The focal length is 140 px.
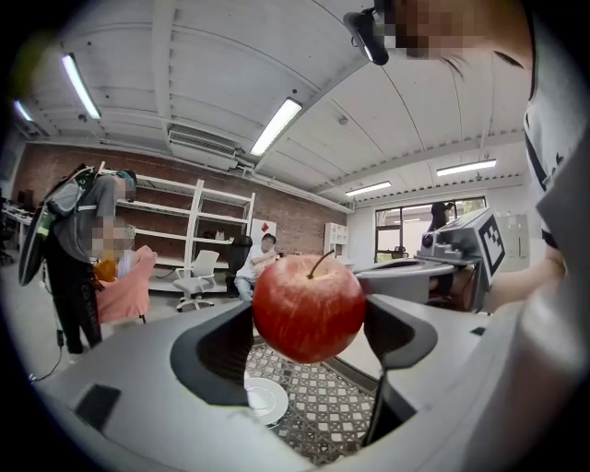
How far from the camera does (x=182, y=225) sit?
196.3 cm

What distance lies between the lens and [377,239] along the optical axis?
4141mm

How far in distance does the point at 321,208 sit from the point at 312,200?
0.496 m

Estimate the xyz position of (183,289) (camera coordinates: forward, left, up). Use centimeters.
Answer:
(128.6, 140.8, -67.8)

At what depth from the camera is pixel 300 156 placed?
235.1 centimetres

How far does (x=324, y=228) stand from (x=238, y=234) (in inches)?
98.17

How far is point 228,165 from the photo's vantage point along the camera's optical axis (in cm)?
224.0

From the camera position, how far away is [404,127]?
132.9 cm

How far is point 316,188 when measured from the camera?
3625 millimetres

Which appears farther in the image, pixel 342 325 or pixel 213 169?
pixel 213 169

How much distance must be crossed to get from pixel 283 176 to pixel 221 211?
162.7 centimetres

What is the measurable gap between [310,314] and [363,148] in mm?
2559

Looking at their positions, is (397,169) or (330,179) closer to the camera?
(397,169)

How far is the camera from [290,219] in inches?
134.48

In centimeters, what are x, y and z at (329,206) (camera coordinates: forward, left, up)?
(413.0, -82.9, 82.5)

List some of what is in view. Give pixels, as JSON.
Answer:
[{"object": "apple", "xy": [309, 308]}, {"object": "lattice table", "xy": [326, 424]}, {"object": "white plate", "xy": [263, 399]}]

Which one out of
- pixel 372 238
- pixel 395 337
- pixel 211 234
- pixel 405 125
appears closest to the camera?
pixel 395 337

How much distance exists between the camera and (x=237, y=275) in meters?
1.565
